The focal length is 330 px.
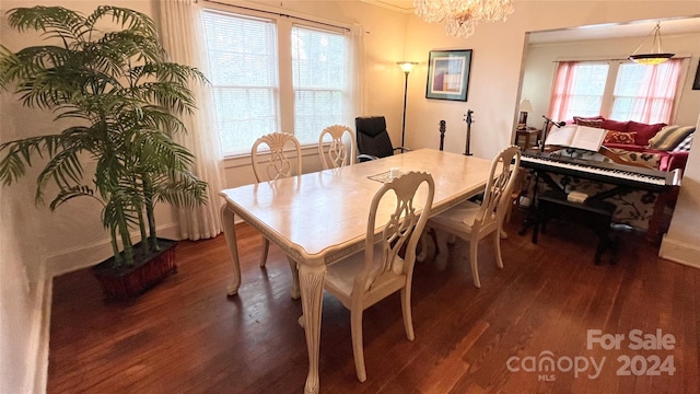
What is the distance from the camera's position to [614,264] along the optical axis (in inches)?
104

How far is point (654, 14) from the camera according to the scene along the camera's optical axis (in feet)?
9.05

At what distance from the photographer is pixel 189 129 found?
2680 millimetres

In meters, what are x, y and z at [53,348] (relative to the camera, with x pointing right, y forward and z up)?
(-1.53, 1.70, -0.78)

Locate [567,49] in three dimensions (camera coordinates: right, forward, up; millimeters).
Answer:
(4354, 6617, 2950)

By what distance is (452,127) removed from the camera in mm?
4422

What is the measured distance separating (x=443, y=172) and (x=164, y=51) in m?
2.11

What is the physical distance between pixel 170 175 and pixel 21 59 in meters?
0.98

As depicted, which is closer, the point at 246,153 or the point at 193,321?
the point at 193,321

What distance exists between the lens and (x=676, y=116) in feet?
18.7

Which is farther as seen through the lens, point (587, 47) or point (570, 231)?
point (587, 47)

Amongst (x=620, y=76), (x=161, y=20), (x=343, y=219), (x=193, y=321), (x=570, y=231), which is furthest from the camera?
(x=620, y=76)

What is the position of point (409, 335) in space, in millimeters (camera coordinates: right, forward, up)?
(328, 1813, -760)

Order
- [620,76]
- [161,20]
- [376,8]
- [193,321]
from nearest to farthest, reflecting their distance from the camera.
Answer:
[193,321] → [161,20] → [376,8] → [620,76]

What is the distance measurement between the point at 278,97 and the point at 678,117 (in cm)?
680

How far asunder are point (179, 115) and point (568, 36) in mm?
6842

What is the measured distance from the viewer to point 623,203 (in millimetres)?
3119

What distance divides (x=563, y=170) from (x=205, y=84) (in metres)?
3.20

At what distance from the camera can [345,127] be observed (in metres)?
2.97

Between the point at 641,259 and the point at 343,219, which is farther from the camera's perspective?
the point at 641,259

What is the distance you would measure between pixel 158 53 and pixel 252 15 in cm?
120

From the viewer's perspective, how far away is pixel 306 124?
378cm

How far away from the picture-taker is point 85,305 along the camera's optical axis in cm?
204
